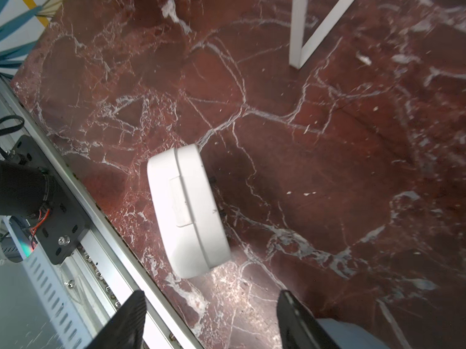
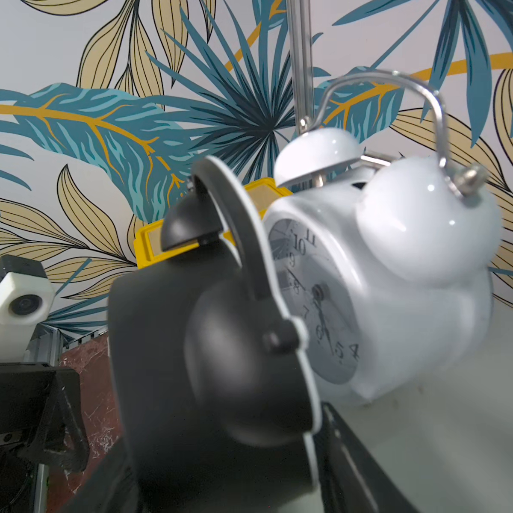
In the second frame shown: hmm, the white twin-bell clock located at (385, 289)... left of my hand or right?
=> right
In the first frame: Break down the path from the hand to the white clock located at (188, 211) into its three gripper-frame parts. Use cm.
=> left 1.5, up 1.4, forward 4.7
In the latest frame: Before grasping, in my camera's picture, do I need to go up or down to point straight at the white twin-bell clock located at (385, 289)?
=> up
